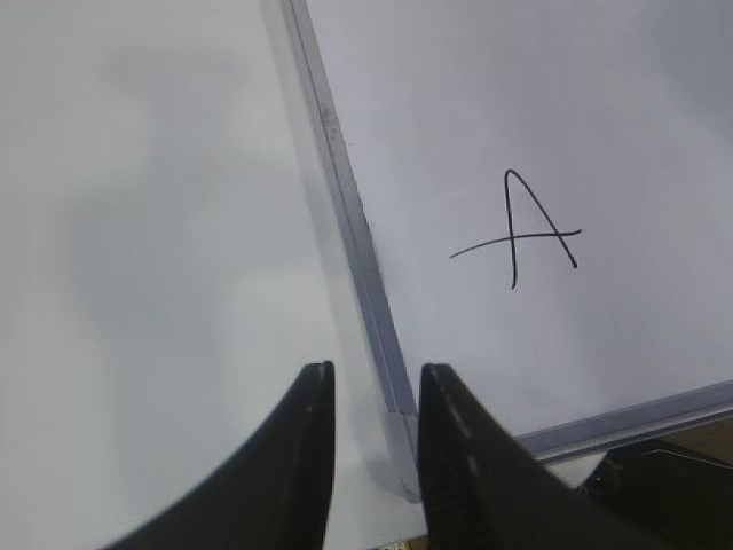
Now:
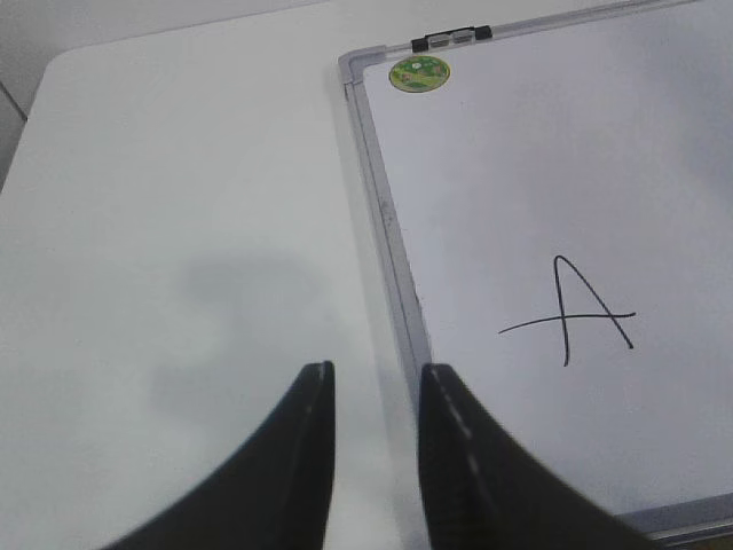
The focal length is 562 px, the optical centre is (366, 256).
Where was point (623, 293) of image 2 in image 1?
[569, 210]
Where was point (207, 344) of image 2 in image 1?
[151, 283]
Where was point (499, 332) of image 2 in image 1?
[451, 257]
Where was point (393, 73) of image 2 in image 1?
out of view
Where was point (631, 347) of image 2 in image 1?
[575, 266]
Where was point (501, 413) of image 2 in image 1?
[452, 340]
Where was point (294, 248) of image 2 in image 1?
[231, 168]
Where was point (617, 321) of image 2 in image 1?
[564, 239]
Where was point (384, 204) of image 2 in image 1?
[325, 112]
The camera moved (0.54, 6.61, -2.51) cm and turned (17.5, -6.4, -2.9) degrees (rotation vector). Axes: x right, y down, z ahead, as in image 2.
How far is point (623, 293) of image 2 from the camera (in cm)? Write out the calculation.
In image 1: (569, 210)
Lens distortion: small
Corrected for the turn = (569, 210) rotated by (-17.5, 6.4, 2.9) degrees = (648, 399)
Disparity in y = 399 - 293 = 106 px
Pixels from centre = 399 - 256 = 143 px
Depth = (focal length * move down - pixels from centre * move ahead) / disparity = (562 * 6.61 - 143 * (-2.51)) / 106 = (3714.82 - (-358.93)) / 106 = 4073.75 / 106 = 38.4 cm
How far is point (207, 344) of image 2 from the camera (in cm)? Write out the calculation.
In image 1: (151, 283)
Lens distortion: small
Corrected for the turn = (151, 283) rotated by (-17.5, 6.4, 2.9) degrees = (205, 449)
Disparity in y = 449 - 344 = 105 px
Pixels from centre = 449 - 256 = 193 px
Depth = (focal length * move down - pixels from centre * move ahead) / disparity = (562 * 6.61 - 193 * (-2.51)) / 105 = (3714.82 - (-484.43)) / 105 = 4199.25 / 105 = 40.0 cm
